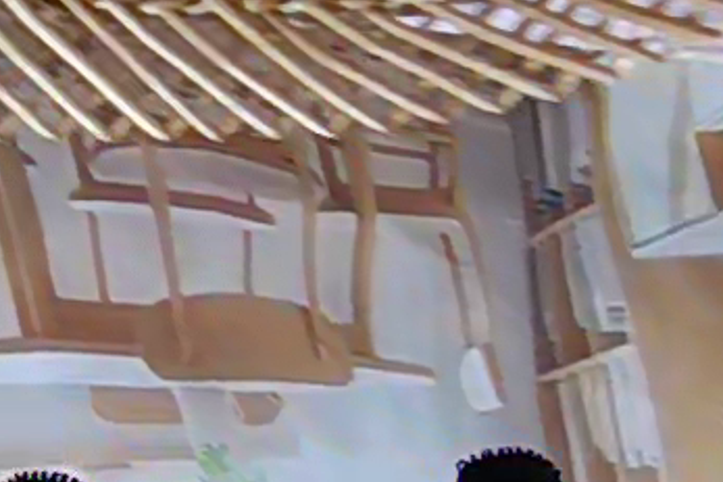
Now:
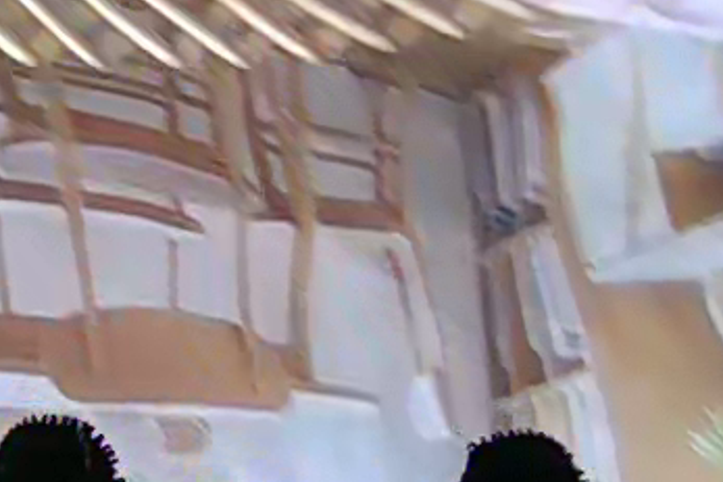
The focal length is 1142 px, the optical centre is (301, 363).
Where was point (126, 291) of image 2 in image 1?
[207, 279]
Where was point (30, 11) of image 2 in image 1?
[165, 100]
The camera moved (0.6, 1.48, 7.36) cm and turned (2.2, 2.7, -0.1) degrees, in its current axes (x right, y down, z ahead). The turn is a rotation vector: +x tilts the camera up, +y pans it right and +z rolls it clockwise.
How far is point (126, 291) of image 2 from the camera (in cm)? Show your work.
In image 1: (207, 279)
Lens distortion: small
Without the rotation = (207, 279) rotated by (-2.2, -2.7, 0.1) degrees = (153, 322)
Disparity in y = 322 − 291 = 31 px
Pixels from centre = 322 − 363 = -41 px
Depth = (focal length × move down − pixels from centre × move ahead) / disparity = (1142 × 1.48 − (-41) × 7.36) / 31 = (1690.16 − (-301.76)) / 31 = 1991.92 / 31 = 64.3 cm
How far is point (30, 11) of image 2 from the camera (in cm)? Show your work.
In image 1: (165, 100)
Lens distortion: small
Without the rotation = (165, 100) rotated by (-2.2, -2.7, 0.1) degrees = (112, 144)
Disparity in y = 144 − 11 = 133 px
Pixels from centre = 144 − 363 = -219 px
Depth = (focal length × move down − pixels from centre × move ahead) / disparity = (1142 × 1.48 − (-219) × 7.36) / 133 = (1690.16 − (-1611.84)) / 133 = 3302 / 133 = 24.8 cm
